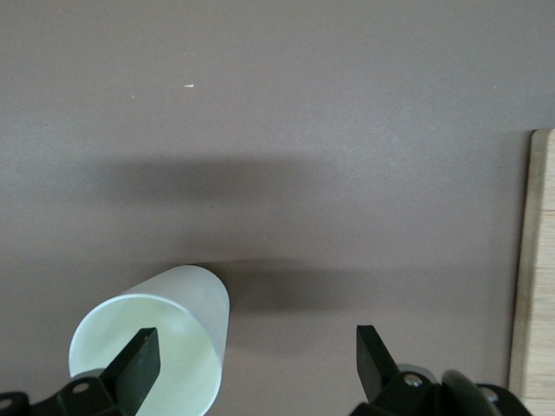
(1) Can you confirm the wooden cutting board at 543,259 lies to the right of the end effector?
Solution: yep
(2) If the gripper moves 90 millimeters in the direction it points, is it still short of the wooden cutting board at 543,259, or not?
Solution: nope
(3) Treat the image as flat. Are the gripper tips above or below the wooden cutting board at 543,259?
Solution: below
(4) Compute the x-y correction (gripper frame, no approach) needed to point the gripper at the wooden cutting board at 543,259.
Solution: right 182 millimeters, up 21 millimeters
